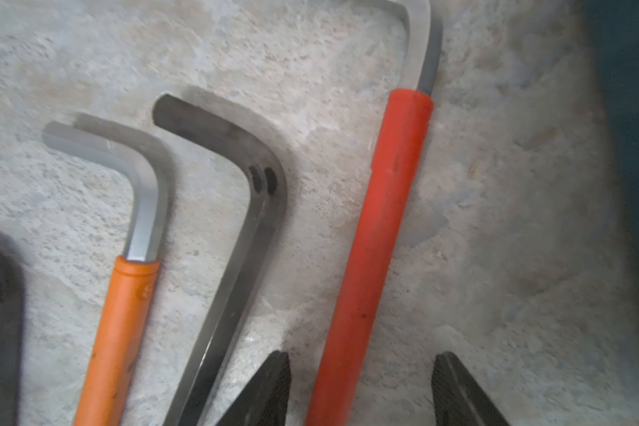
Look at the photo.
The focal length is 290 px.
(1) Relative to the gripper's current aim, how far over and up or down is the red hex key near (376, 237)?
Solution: right 3mm, up 38mm
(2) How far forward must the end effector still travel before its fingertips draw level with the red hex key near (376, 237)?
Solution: 10mm
